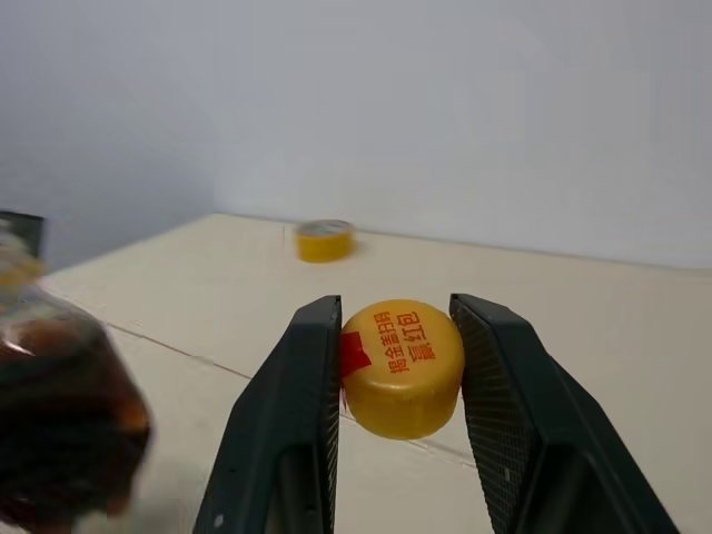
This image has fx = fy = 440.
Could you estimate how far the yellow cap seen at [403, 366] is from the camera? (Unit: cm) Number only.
8.1
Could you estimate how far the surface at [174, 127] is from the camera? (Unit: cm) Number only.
83.3
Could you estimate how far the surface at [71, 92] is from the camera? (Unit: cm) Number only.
88.2
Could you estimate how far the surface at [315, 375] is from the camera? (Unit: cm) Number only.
6.7
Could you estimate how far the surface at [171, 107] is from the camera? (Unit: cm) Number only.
82.1
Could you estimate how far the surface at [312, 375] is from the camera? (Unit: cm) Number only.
6.7
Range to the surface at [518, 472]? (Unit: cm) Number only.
6.3
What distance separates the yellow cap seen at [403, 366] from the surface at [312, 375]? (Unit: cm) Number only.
2.1
